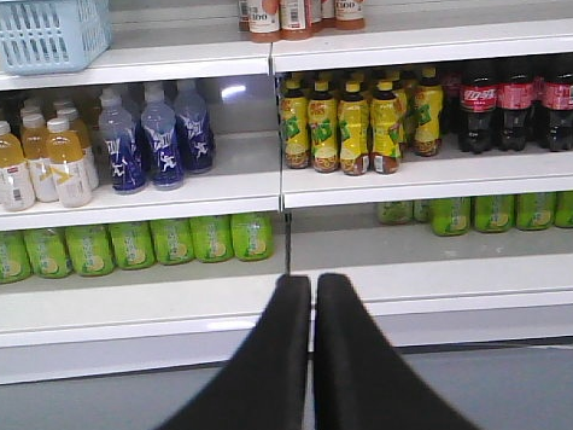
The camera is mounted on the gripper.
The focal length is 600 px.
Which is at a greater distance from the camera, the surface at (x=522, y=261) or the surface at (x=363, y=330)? surface at (x=522, y=261)
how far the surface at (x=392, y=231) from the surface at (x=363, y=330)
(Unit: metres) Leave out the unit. 1.49
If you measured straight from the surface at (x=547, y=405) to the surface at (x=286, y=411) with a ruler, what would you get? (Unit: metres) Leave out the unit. 1.32
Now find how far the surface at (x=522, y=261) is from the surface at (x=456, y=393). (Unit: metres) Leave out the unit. 0.36
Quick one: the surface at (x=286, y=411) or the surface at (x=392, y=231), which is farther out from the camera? surface at (x=392, y=231)
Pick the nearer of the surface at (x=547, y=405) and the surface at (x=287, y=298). surface at (x=287, y=298)
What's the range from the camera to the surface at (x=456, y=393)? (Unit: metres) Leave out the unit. 1.28
